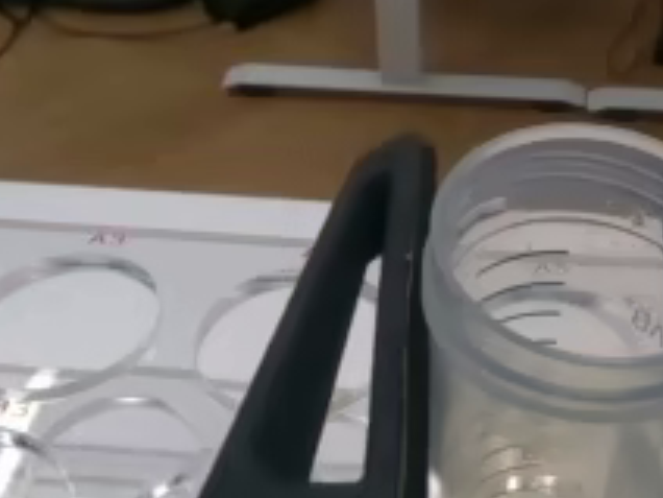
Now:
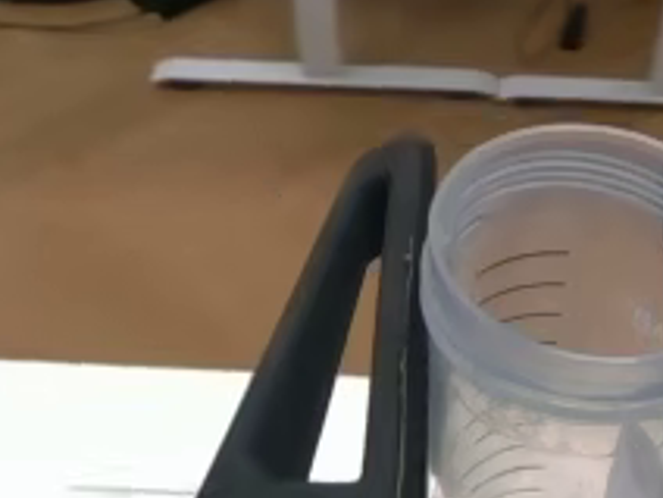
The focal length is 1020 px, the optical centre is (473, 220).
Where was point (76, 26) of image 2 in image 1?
[150, 35]
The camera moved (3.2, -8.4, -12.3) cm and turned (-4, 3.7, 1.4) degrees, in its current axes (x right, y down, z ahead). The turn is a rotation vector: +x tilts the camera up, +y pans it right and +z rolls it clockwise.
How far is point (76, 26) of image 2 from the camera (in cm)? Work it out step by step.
In image 1: (150, 35)
Lens distortion: small
Corrected for the turn = (150, 35) rotated by (4, -3.7, -1.4) degrees = (65, -36)
Shift in y = -36 - 26 = -62 px
Pixels from centre = -36 - 220 = -256 px
Depth = (focal length * move down - pixels from centre * move ahead) / shift = (1020 * (-8.4) - (-256) * (-12.3)) / (-62) = (-8568 - 3148.8) / (-62) = -11716.8 / (-62) = 189.0 cm
